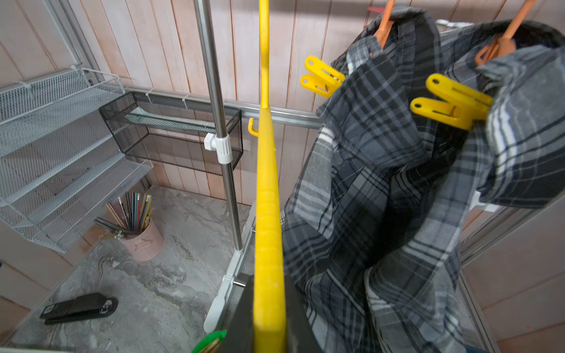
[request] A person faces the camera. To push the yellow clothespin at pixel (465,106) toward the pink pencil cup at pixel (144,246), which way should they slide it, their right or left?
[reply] Right
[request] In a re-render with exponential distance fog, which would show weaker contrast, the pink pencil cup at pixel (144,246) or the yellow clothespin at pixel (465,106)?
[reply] The pink pencil cup
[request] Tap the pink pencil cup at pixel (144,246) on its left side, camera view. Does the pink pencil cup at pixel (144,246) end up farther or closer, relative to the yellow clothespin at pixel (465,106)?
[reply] Closer
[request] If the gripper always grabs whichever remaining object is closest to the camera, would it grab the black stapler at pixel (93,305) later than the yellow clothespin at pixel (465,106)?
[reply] Yes
